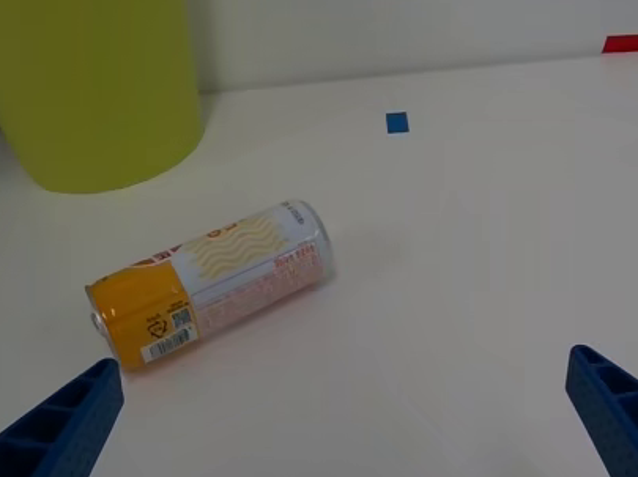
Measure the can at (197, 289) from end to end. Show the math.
Actual size ≈ 13.1 cm
Opposite edges: (101, 332), (324, 233)
Size in pixels = √((324 − 101)² + (332 − 233)²) = 244 px
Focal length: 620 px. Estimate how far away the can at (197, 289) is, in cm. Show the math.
Distance = focal length × actual size / size in pixels = 620 × 13.1 / 244 = 33.3 cm
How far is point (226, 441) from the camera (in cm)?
30.0
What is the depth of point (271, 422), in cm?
30.7
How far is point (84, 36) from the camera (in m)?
0.421
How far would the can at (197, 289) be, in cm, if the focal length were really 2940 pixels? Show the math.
Distance = focal length × actual size / size in pixels = 2940 × 13.1 / 244 = 157.8 cm
